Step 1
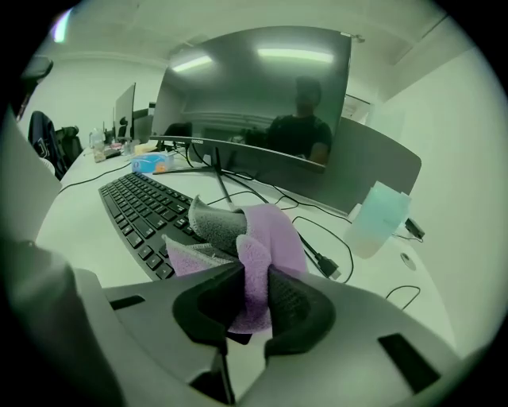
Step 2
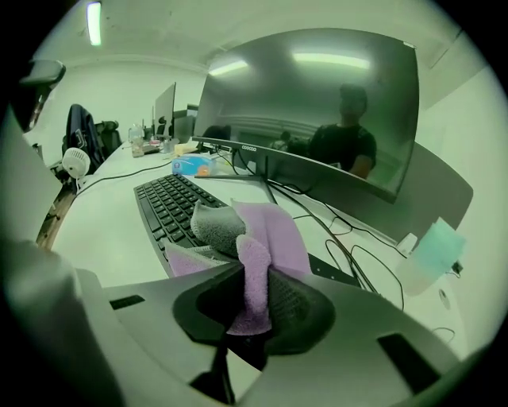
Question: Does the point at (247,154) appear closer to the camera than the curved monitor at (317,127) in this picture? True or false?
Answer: false

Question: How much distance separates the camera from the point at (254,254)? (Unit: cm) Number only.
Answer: 9.9

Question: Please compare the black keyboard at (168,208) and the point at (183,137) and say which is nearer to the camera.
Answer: black keyboard at (168,208)

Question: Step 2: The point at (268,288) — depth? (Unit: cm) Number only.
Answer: 9.4

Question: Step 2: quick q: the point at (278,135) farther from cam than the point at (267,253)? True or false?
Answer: true

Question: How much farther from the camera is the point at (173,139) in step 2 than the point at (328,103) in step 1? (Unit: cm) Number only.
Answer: 54.6

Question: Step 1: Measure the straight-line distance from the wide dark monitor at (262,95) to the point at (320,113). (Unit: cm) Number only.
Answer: 12.7

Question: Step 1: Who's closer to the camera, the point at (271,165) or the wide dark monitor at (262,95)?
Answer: wide dark monitor at (262,95)

